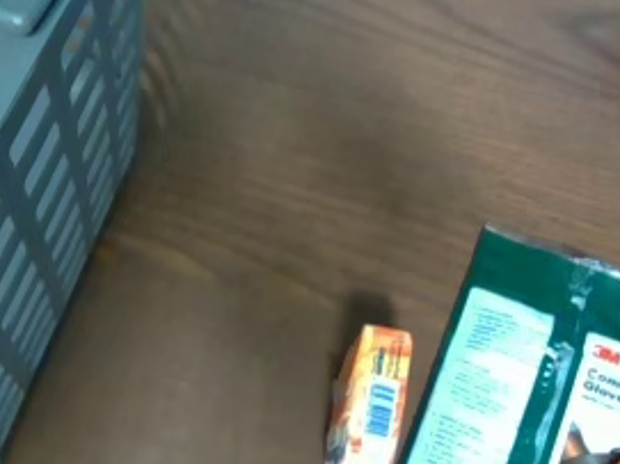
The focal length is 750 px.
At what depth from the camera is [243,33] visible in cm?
50.0

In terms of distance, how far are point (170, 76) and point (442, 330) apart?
0.772ft

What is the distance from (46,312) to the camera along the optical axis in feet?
1.097

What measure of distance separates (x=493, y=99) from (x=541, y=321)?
15.9 centimetres

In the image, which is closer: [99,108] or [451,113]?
[99,108]

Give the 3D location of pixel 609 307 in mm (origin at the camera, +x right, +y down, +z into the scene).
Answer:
(175, 44, 434)

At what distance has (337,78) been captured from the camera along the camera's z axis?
1.621ft

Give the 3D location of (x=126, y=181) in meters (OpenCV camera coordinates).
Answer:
(-0.111, -0.031, 0.449)

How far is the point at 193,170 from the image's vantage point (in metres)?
0.457

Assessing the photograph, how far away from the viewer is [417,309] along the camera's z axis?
1.443 feet

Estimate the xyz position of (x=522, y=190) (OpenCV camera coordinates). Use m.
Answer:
(0.137, -0.027, 0.478)

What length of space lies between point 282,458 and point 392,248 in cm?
13.9

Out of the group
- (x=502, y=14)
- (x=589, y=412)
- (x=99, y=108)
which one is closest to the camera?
(x=99, y=108)

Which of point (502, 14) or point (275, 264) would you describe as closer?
point (275, 264)

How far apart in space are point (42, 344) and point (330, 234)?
17.8 cm

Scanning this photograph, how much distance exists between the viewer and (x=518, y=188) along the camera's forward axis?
1.569ft

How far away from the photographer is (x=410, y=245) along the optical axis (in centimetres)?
45.4

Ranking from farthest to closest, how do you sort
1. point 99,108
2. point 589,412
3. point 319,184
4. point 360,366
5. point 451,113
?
point 451,113
point 319,184
point 589,412
point 360,366
point 99,108

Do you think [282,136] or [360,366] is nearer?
[360,366]

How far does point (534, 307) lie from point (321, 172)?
0.496 feet

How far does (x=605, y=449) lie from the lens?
0.395 m

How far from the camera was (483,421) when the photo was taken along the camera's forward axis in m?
0.406

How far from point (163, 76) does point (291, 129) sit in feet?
0.297
